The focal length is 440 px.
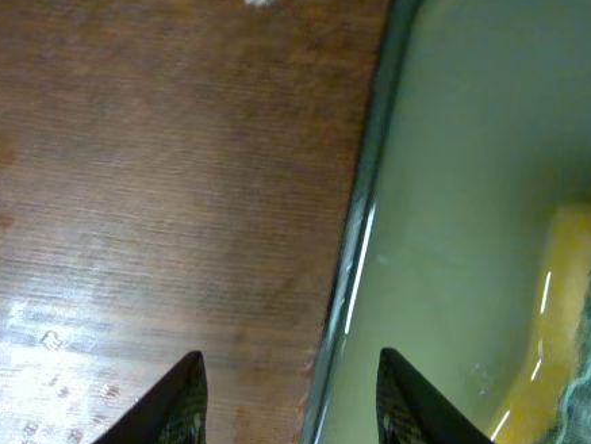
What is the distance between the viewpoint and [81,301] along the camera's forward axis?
0.15 meters

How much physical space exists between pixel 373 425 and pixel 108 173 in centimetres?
12.9

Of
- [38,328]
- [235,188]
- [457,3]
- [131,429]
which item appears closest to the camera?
[131,429]

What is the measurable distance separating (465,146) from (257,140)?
0.06 m

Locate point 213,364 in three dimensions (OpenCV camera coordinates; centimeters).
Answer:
(-3.0, 5.1, 15.9)

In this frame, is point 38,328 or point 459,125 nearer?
point 459,125

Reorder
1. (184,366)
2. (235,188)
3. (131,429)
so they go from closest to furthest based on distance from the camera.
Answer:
(131,429) < (184,366) < (235,188)

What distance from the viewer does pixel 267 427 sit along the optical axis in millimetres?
169

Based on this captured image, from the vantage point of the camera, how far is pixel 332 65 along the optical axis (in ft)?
0.39

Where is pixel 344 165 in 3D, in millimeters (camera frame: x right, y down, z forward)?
(14, -16, 128)

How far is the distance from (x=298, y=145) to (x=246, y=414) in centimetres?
10.5

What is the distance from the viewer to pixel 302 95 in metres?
0.12

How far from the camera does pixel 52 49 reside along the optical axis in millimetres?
119

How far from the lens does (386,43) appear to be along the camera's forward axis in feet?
0.38

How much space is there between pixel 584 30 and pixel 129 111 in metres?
0.12

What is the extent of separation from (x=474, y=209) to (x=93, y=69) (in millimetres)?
116

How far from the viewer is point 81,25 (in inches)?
4.59

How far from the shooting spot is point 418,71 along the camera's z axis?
115mm

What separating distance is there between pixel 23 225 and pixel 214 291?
0.213ft

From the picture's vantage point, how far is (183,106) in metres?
0.12

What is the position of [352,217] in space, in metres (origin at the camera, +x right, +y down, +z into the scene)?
(0.017, -0.001, 0.133)

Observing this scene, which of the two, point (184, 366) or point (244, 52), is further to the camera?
point (244, 52)

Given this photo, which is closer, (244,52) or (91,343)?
(244,52)
